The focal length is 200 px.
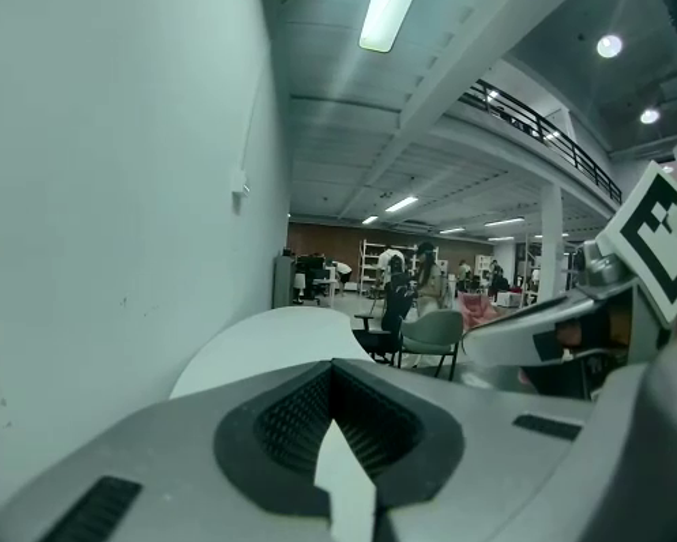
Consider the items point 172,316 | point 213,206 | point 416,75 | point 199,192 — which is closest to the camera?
point 172,316

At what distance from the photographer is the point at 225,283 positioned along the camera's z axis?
736 millimetres

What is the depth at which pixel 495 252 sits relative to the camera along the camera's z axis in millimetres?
4802

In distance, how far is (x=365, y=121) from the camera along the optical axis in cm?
170.7

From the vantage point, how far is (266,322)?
88.1 centimetres

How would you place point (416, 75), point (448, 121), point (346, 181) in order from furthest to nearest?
point (346, 181) → point (448, 121) → point (416, 75)

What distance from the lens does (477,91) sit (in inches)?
74.59

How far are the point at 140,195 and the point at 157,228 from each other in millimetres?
81

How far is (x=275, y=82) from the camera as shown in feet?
3.179

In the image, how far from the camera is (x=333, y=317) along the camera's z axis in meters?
1.066

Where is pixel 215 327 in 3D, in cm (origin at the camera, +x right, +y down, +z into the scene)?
(-43.8, 20.9, 66.1)

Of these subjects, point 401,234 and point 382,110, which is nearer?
point 382,110

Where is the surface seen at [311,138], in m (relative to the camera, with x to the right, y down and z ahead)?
(-0.337, -1.696, 2.306)

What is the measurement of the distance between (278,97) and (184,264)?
1.353m

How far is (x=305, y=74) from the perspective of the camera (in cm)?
124.3

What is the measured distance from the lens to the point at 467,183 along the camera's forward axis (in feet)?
10.571

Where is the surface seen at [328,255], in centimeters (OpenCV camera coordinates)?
(-21.7, -35.7, 466.0)

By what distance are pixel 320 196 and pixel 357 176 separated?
1086 millimetres

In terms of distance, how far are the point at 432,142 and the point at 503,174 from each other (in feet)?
5.942

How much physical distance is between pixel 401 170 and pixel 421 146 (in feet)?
2.644

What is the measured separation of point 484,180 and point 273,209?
3591mm

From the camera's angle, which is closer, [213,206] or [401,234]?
[213,206]

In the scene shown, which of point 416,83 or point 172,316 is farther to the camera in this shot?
point 416,83
